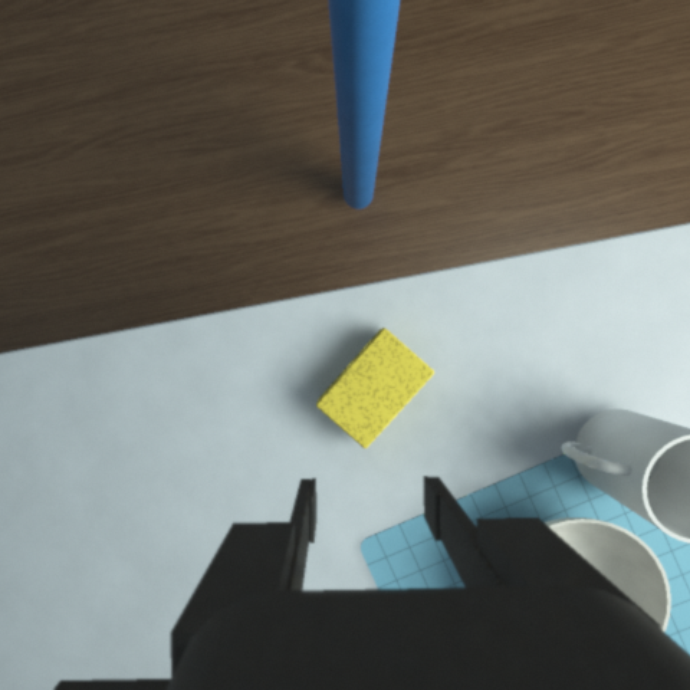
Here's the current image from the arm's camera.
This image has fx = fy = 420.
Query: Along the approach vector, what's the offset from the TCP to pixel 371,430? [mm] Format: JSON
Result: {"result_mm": 283}
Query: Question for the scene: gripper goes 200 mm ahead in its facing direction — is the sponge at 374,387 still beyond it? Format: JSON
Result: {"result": true}
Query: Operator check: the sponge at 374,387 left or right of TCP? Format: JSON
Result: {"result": "right"}
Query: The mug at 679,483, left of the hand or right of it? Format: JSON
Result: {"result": "right"}
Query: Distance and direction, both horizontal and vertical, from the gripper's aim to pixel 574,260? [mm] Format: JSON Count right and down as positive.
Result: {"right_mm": 239, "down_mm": -137}
